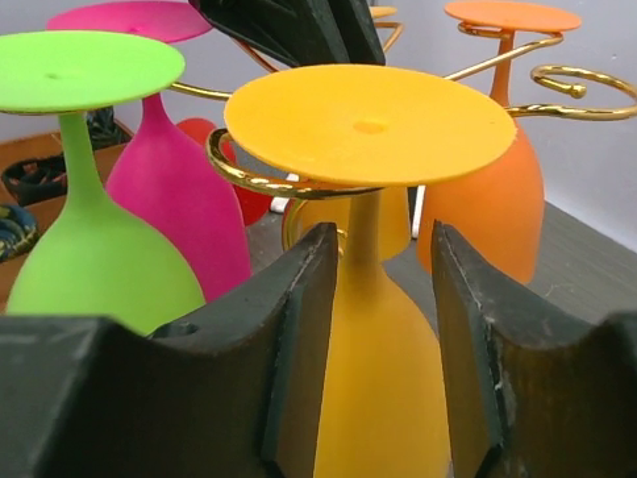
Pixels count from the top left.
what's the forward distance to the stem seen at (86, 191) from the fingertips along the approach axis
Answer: about 1.4 inches
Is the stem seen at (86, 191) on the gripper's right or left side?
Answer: left
